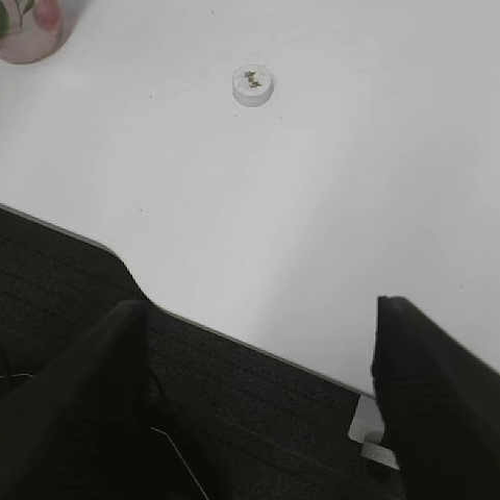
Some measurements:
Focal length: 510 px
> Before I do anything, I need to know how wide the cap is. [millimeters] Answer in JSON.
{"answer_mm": 30}
